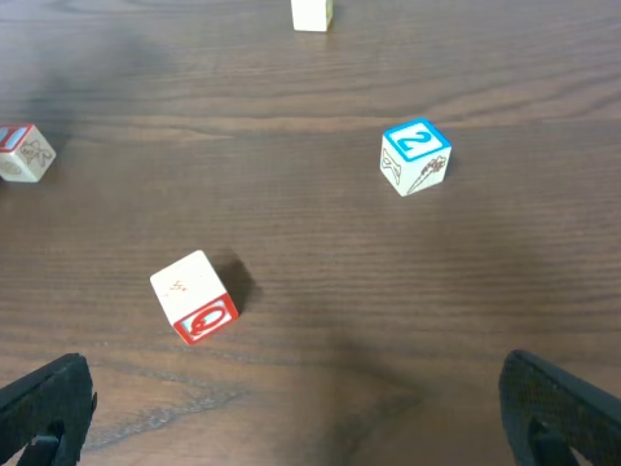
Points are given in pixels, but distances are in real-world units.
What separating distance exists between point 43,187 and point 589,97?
1.288 feet

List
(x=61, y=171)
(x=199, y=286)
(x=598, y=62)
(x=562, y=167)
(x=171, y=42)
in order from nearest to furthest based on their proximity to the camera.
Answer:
1. (x=199, y=286)
2. (x=562, y=167)
3. (x=61, y=171)
4. (x=598, y=62)
5. (x=171, y=42)

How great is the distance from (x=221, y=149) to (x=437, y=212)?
0.15m

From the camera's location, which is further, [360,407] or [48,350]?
[48,350]

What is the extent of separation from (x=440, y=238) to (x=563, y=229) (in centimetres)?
6.8

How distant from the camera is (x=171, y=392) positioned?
0.20 m

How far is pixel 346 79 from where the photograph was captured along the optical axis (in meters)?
0.34

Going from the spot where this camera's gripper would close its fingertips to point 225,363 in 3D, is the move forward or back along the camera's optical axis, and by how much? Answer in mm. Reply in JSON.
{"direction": "forward", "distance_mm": 114}

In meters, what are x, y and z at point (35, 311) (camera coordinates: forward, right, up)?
(0.233, -0.159, -0.045)

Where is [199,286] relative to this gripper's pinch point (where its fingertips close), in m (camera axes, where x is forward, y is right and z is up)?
(0.110, -0.050, 0.008)

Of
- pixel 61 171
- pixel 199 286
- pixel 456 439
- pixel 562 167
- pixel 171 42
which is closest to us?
pixel 456 439

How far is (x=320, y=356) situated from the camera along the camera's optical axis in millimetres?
208

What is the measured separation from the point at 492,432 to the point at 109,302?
0.671 feet

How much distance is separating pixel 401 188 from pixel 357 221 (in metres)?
0.03

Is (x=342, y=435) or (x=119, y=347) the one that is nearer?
(x=342, y=435)

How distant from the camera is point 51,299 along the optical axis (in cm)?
23.7

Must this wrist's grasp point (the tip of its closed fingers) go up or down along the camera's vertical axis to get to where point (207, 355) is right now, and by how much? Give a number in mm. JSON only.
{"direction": "down", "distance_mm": 28}

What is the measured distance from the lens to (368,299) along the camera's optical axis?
0.22m

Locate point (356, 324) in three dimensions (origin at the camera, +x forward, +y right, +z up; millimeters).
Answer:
(217, 23, -47)

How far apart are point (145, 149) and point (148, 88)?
0.254ft

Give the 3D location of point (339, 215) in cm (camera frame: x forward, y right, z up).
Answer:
(25.7, 1.7, 1.1)

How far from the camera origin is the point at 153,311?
228mm

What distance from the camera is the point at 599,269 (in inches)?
8.87

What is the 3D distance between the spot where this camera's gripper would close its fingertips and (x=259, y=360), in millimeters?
119

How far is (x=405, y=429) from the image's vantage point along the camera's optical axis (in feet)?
0.61

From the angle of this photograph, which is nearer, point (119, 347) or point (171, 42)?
point (119, 347)

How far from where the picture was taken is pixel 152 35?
1.319 ft
